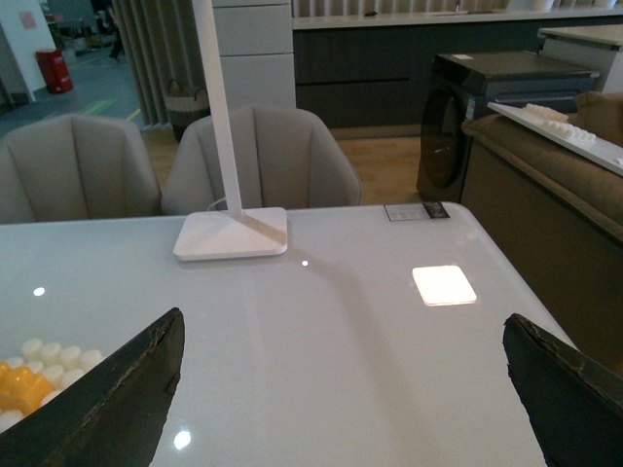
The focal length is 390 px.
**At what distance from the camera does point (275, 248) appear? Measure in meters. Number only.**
0.759

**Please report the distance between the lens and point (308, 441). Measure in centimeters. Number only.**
44.8

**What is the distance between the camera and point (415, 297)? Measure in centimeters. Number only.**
65.8

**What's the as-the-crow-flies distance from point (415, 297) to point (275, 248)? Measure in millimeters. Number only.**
277

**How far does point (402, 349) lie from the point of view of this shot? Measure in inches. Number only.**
22.1

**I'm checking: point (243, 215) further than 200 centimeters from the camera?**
no

